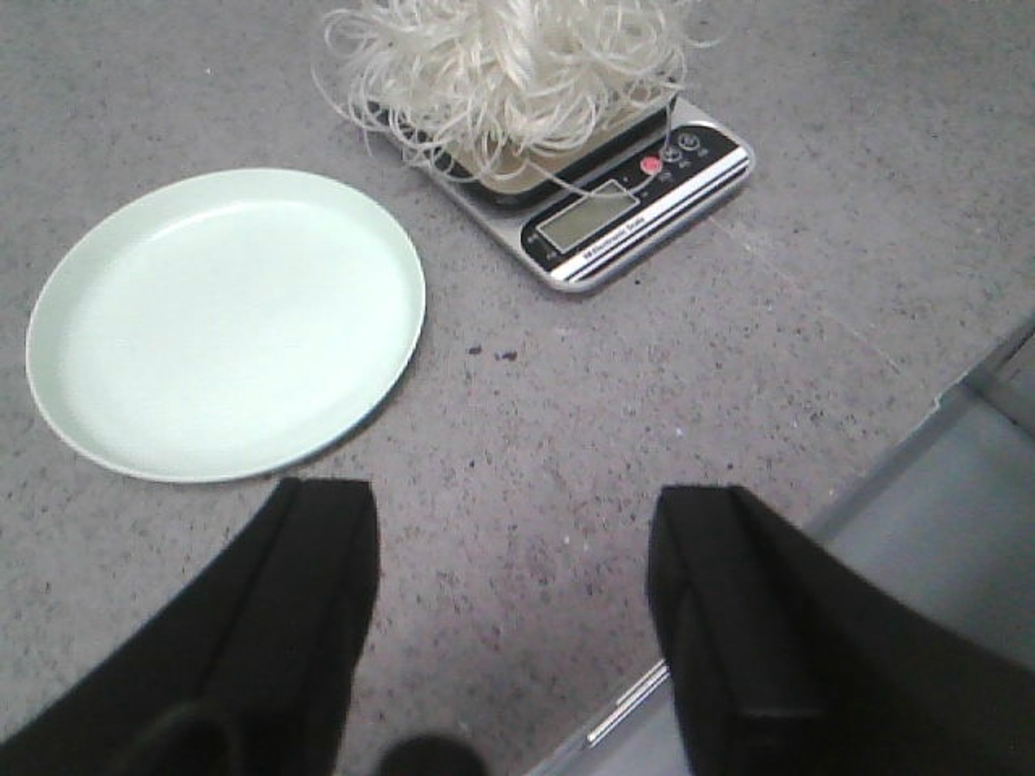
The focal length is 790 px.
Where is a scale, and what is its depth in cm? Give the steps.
Position in the image: (655, 177)
Opposite edges: (495, 238), (754, 156)
Span in pixels = √((754 − 495)² + (238 − 156)²) = 272 px
Physical span ≈ 15.1 cm
Depth = focal length × physical span / span in pixels = 790 × 15.1 / 272 = 43.9 cm
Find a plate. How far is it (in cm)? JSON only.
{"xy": [235, 316], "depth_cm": 39.6}
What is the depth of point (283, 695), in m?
0.074
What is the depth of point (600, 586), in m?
0.328
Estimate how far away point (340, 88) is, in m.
0.497
